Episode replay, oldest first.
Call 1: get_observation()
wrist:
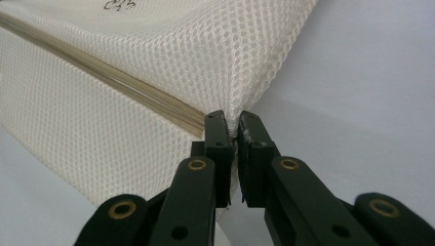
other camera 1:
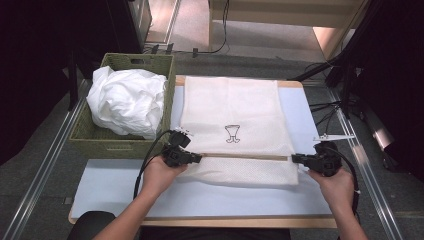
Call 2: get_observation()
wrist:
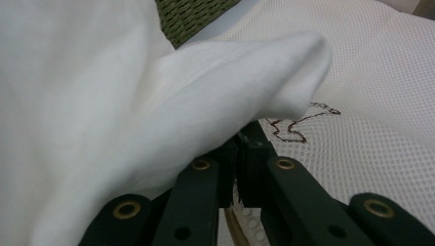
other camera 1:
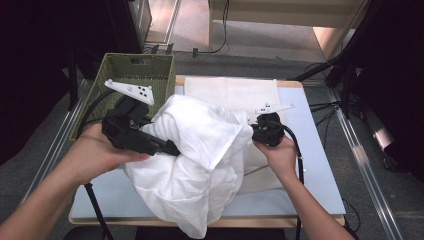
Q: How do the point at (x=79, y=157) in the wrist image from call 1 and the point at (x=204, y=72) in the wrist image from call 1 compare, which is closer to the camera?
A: The point at (x=204, y=72) in the wrist image from call 1.
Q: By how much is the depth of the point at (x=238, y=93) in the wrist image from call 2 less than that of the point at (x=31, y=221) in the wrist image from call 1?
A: 0.095 m.
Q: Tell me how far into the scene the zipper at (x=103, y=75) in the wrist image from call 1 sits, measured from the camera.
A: Approximately 0.170 m.
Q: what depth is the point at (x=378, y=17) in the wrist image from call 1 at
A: Approximately 0.162 m.
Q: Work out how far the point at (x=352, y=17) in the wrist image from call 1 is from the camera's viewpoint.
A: Approximately 0.167 m.
